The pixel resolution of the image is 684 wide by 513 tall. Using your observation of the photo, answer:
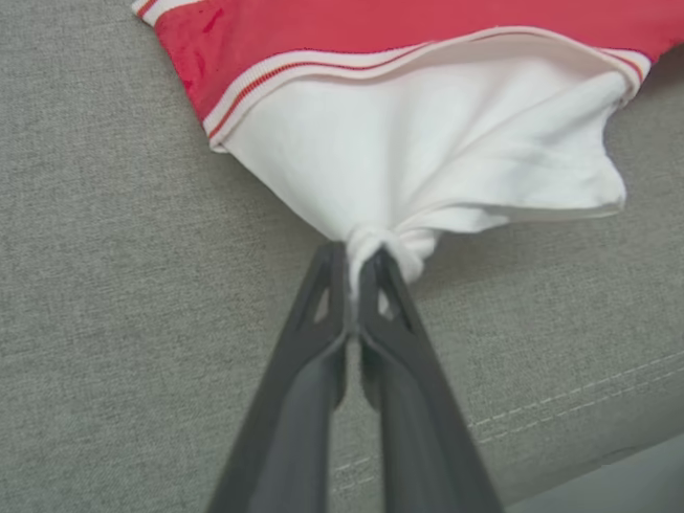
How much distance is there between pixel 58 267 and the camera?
171 mm

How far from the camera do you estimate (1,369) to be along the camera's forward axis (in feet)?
0.526

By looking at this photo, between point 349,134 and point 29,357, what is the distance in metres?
0.124

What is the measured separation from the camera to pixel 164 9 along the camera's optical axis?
204 mm

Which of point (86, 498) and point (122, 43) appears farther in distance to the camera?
point (122, 43)

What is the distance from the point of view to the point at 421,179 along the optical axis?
0.431 feet

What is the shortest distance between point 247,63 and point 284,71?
33 millimetres

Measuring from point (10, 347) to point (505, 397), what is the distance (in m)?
0.166

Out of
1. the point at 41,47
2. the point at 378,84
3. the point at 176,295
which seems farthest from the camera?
the point at 41,47

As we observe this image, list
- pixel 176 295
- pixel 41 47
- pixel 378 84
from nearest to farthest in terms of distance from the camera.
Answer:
pixel 378 84
pixel 176 295
pixel 41 47

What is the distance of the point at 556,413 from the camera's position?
7.27 inches

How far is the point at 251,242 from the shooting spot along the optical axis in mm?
185

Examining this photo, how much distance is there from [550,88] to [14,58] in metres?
0.201

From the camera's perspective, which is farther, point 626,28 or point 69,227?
point 626,28

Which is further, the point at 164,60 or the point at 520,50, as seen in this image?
the point at 164,60

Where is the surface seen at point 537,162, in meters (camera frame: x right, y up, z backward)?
(0.054, 0.026, -0.140)

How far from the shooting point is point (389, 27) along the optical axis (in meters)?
0.194

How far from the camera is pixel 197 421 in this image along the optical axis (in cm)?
16.6

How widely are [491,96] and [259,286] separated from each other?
0.324ft

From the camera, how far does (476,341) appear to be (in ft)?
0.617

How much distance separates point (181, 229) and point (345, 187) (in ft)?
0.252

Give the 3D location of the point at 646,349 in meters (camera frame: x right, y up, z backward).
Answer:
(0.116, -0.035, -0.198)

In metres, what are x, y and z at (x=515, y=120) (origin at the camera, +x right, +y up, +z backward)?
(0.049, 0.038, -0.143)
